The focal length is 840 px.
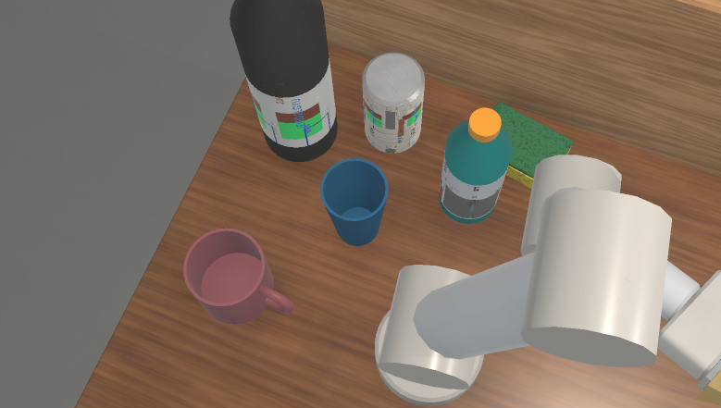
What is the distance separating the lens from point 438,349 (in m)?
0.73

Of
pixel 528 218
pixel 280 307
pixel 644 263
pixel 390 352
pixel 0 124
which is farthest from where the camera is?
pixel 0 124

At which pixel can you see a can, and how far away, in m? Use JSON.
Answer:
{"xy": [392, 102], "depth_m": 0.872}

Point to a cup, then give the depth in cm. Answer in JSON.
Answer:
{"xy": [354, 199], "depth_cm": 93.9}

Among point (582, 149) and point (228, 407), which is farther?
point (582, 149)

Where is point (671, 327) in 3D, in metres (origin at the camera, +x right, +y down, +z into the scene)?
(0.279, 0.110, 0.752)

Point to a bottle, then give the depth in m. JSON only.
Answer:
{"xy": [474, 166], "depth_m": 0.820}

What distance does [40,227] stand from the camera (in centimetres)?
188.9

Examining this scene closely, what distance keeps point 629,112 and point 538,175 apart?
0.16 m

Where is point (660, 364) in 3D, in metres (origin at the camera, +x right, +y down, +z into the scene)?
(0.316, 0.170, 0.884)

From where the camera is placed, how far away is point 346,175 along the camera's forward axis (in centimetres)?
88.7

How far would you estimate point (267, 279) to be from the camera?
87.7 centimetres

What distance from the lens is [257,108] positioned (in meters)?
0.90

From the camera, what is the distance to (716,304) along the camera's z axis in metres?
0.76

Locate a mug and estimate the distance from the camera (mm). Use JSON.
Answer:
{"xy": [231, 277], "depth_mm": 930}

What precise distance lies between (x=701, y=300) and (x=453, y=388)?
0.24m

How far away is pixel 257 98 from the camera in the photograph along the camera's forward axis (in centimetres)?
86.7

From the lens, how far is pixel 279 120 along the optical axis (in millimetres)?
889

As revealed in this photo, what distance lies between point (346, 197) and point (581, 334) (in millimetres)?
447

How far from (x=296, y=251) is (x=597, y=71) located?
1.238 ft
